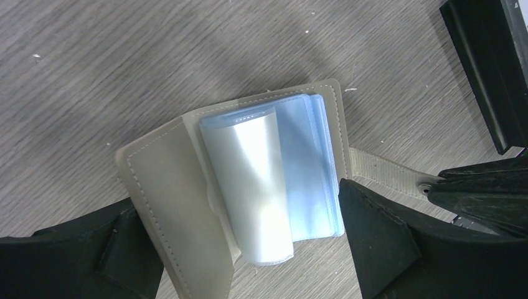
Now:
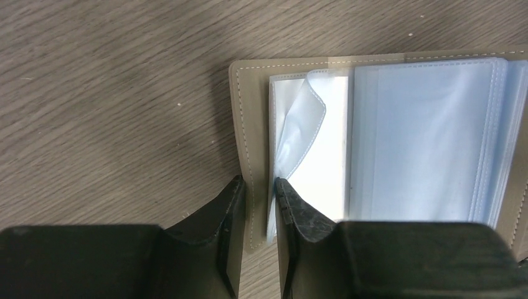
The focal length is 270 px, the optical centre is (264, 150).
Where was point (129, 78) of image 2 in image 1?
[54, 132]
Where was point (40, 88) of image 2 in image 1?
out of view
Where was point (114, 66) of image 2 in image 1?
[38, 125]
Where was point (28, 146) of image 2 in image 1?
out of view
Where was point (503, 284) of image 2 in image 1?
on the gripper
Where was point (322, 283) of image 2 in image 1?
on the gripper
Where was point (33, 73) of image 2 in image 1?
out of view
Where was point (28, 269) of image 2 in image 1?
on the gripper
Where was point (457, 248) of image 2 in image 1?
on the gripper
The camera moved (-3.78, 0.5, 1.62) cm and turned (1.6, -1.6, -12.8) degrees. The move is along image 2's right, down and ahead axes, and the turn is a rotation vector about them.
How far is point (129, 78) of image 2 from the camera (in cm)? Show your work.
Match in image 1: (54, 132)
Lens distortion: small
Corrected for the turn = (54, 132) rotated by (-1.6, 1.6, 12.8) degrees = (75, 96)
Shift in x = 75 − 129 = -54 px
Pixels from centre = 75 − 264 = -189 px
Depth = (focal length × move right − pixels from centre × move ahead) / shift = (270 × (-3.78) − (-189) × 1.62) / (-54) = (-1020.6 − (-306.18)) / (-54) = -714.42 / (-54) = 13.2 cm
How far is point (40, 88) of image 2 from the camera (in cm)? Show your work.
Match in image 1: out of view, so can't triangulate
Depth ≈ 12.2 cm
